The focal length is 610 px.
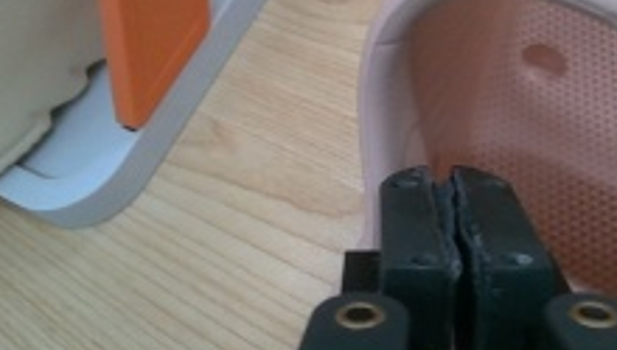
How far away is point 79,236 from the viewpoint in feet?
0.582

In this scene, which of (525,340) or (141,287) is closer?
(525,340)

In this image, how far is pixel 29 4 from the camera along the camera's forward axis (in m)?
0.160

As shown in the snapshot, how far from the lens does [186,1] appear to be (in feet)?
0.544

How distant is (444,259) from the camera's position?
0.078 m

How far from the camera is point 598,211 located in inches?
4.99

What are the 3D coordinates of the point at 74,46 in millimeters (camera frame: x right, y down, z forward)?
(-62, -34, 173)

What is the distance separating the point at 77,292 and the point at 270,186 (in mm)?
59

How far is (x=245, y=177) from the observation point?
168mm

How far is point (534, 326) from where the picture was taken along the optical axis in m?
0.075

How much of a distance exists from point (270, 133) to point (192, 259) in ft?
0.131

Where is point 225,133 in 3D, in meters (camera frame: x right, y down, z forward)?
(-0.023, -0.012, 0.177)

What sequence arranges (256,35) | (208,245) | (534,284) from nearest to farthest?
1. (534,284)
2. (208,245)
3. (256,35)

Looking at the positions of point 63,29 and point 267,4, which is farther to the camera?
point 267,4

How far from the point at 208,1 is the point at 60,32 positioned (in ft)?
0.127

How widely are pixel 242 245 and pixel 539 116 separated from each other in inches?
3.18

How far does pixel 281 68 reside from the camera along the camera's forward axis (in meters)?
0.181

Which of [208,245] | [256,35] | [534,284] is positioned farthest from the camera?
[256,35]

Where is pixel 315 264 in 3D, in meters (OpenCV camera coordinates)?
(0.002, 0.022, 0.150)

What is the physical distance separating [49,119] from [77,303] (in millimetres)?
51

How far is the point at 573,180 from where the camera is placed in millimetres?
130

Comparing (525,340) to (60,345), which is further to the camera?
(60,345)
